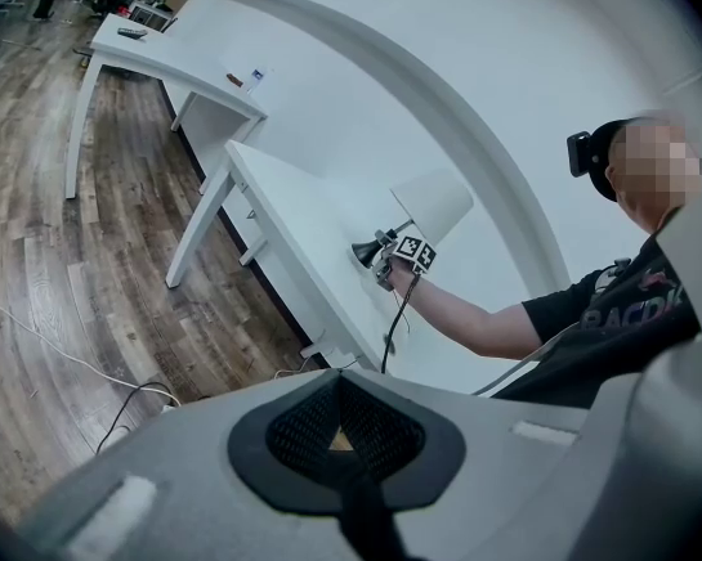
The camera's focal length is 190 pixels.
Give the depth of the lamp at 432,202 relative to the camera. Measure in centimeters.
48.4

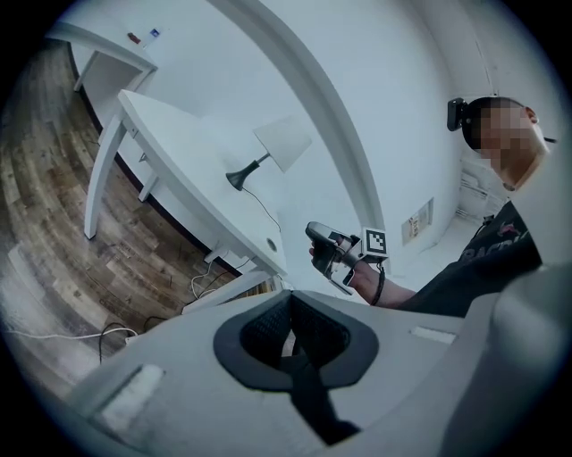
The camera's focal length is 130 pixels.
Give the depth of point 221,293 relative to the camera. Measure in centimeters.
55.5

